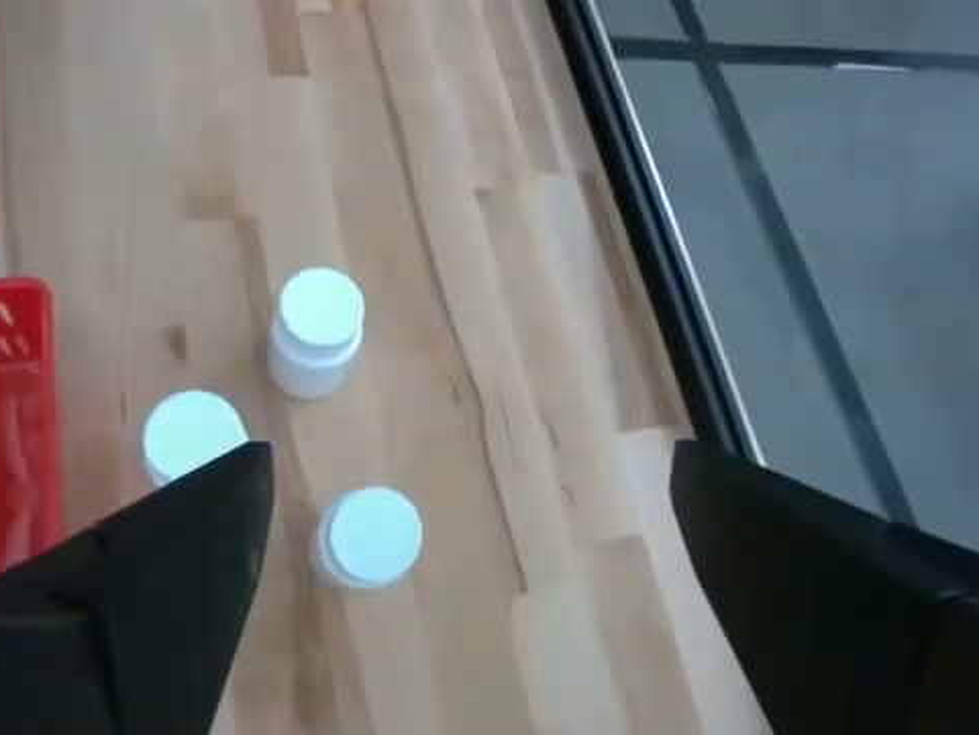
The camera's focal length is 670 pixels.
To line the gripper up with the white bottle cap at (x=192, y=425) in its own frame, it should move 9.9 centimetres to the left and 5.5 centimetres down.
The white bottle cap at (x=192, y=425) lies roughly 17.2 centimetres from the fingertips.
